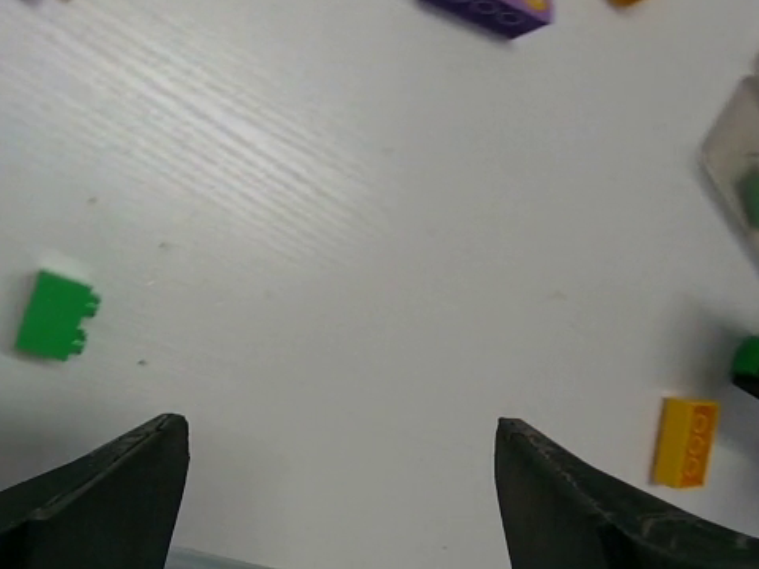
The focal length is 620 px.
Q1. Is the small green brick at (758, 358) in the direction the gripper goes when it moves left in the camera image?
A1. No

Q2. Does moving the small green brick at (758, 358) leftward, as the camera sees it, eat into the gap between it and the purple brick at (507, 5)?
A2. Yes

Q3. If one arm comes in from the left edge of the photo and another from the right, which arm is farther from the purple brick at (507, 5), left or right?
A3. Left

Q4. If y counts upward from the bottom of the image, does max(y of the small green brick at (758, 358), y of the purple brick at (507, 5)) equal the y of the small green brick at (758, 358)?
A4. No

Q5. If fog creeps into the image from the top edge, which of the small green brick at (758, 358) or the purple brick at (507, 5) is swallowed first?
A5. The purple brick

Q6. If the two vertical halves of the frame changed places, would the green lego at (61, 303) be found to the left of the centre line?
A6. No

